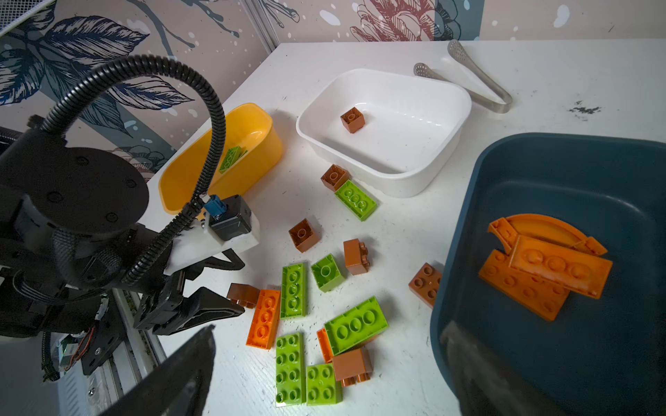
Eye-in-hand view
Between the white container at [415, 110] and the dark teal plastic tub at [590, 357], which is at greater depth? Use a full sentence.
Of the white container at [415, 110] and the dark teal plastic tub at [590, 357], the more remote from the camera is the white container.
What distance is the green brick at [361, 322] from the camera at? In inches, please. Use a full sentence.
Relative to the camera, the green brick at [361, 322] sits at a depth of 9.8 in.
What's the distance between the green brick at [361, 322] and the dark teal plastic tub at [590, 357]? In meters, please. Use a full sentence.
Taking depth into account, the green brick at [361, 322] and the dark teal plastic tub at [590, 357] are 0.190 m apart.
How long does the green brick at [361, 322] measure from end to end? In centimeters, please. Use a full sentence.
At full length, the green brick at [361, 322] measures close to 6.3 cm.
